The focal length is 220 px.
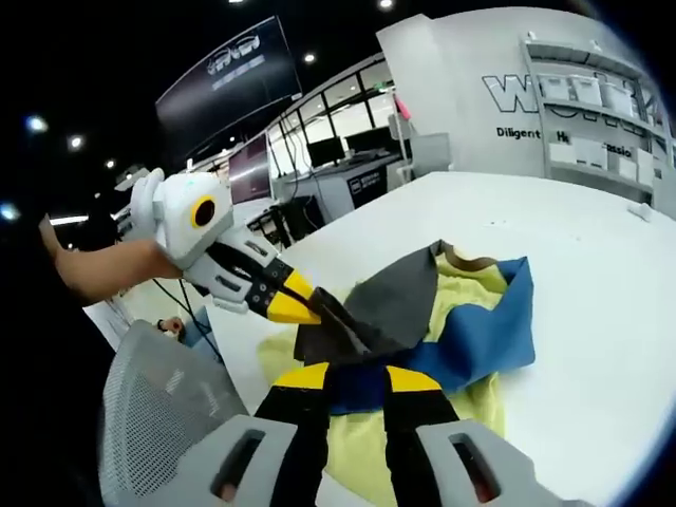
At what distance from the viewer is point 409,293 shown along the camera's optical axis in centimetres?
30.9

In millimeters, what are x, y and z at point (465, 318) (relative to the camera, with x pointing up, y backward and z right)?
(-55, -198, 115)

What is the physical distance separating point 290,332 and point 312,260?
0.243 meters

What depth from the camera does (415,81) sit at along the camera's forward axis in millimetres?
1863

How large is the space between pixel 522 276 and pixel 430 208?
0.423 meters

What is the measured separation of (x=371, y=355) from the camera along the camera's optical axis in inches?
6.62

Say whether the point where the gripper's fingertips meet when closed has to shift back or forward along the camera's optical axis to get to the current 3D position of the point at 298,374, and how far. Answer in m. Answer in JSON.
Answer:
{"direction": "back", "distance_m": 0.035}

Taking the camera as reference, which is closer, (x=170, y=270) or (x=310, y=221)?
(x=170, y=270)

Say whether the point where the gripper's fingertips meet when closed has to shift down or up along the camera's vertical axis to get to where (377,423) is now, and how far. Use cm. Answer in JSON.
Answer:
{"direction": "down", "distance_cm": 10.1}

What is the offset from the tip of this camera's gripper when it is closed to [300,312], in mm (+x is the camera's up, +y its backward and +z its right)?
(14, -58, -54)

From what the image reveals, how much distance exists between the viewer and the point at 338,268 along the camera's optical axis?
1.534ft

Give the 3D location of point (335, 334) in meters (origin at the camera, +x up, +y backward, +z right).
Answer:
(-0.060, -0.183, -0.013)

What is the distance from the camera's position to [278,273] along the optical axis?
198 mm

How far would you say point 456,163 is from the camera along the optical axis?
222.7cm

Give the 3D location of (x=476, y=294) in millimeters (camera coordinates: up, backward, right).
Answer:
(-44, -280, 181)

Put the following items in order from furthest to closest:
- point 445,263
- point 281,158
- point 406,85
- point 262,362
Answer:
point 281,158
point 406,85
point 445,263
point 262,362

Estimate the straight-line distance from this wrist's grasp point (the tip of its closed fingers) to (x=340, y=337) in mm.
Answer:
55

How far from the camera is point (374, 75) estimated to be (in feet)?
8.916

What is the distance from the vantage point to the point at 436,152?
206.2 centimetres

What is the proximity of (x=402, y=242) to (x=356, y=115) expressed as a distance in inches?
157.64

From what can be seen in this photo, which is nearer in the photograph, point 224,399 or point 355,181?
point 224,399

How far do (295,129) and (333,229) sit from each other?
5452 millimetres

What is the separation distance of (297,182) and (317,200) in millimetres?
421

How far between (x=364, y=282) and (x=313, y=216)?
246.0cm

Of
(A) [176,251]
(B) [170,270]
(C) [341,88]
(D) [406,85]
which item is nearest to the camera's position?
(A) [176,251]

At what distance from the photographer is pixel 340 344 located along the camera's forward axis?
17.8 cm

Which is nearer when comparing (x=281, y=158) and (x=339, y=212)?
(x=339, y=212)
